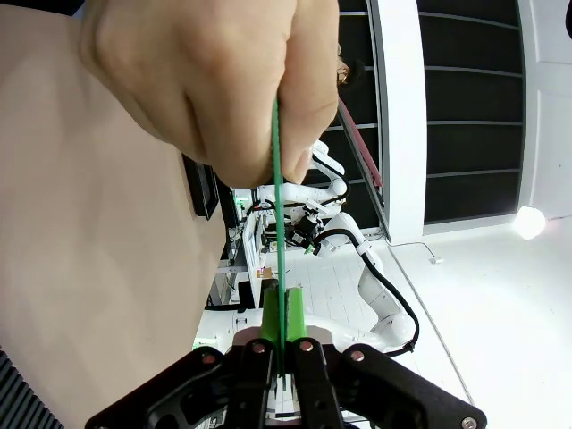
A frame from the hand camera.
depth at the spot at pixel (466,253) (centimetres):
449
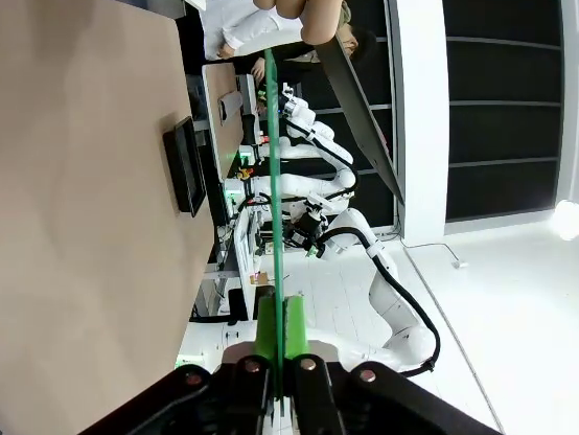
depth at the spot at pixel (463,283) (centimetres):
413
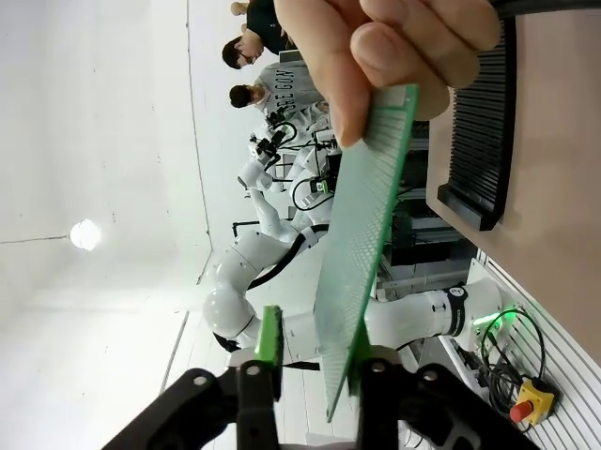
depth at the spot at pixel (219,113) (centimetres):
459
